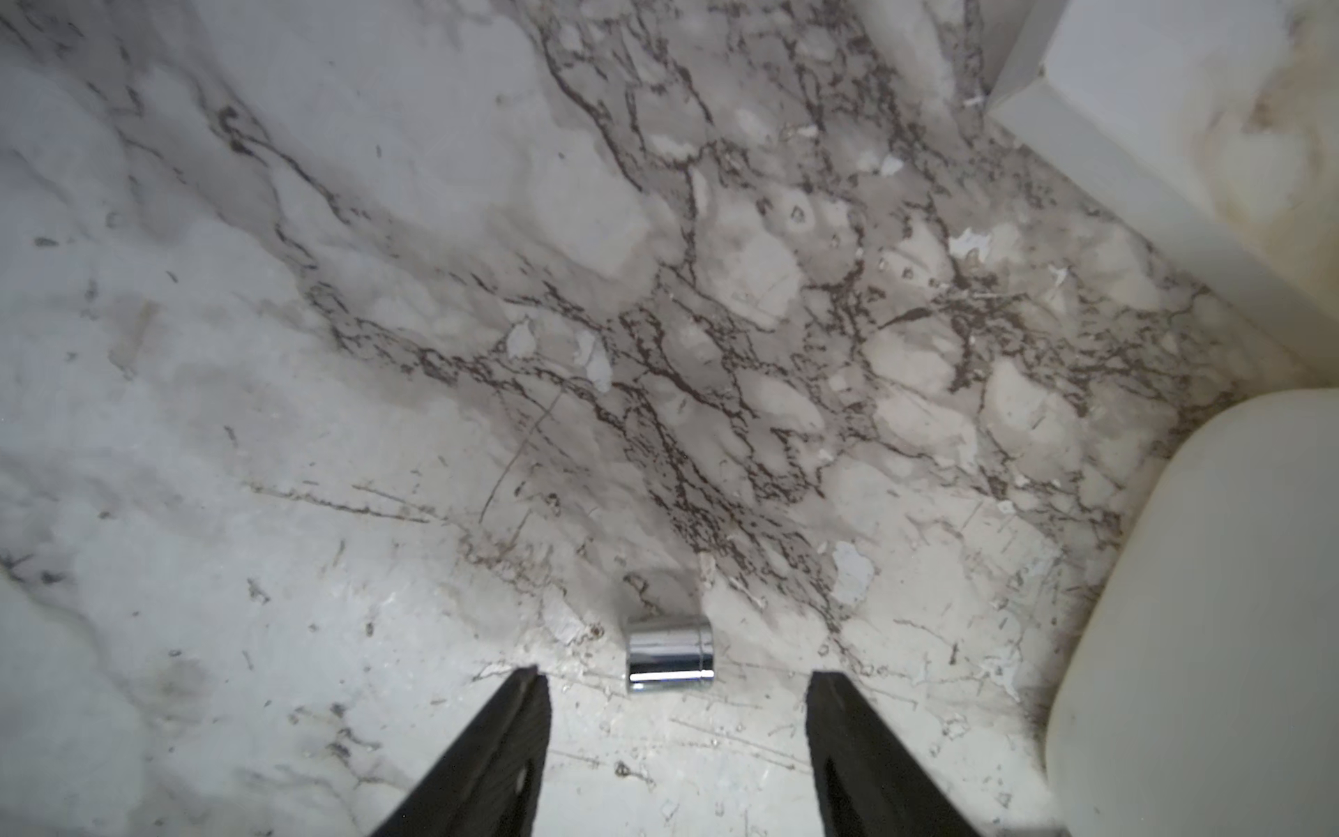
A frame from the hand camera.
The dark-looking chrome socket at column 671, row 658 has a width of 2cm.
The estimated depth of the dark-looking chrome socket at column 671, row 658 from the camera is 11cm.
